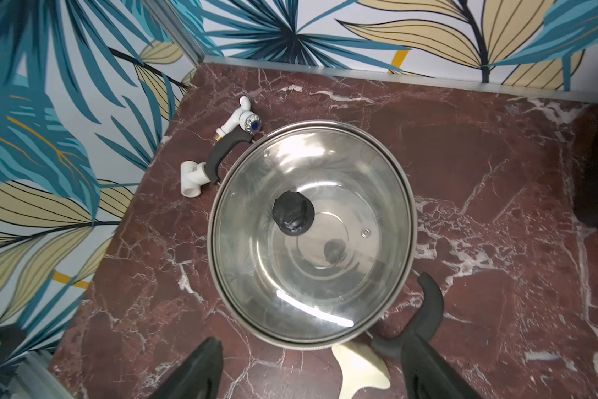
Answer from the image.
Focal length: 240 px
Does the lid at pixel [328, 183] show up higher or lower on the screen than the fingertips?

higher

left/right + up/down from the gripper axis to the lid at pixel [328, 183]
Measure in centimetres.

right: 2.7 / down: 4.9

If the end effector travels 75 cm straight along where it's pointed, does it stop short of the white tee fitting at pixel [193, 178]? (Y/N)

N

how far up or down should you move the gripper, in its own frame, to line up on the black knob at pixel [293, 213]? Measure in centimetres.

down: 2.8

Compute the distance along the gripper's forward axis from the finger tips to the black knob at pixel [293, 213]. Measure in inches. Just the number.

6.3

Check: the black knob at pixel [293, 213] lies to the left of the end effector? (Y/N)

Y

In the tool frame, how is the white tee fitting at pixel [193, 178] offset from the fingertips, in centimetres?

left: 22.8 / down: 6.9 / forward: 37.5

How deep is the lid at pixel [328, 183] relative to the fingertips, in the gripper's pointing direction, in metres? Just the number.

0.298

